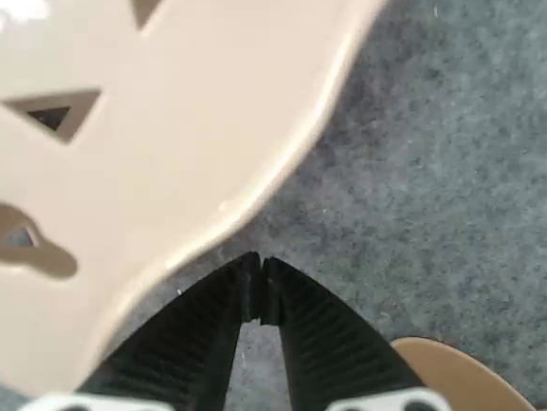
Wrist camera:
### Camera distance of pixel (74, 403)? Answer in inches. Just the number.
3.0

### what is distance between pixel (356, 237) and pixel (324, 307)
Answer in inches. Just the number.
2.0

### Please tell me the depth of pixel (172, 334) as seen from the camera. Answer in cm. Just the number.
9.7

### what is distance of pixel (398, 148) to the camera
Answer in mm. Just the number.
143

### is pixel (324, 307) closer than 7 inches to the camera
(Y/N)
Y

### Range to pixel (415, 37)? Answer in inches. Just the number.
5.2

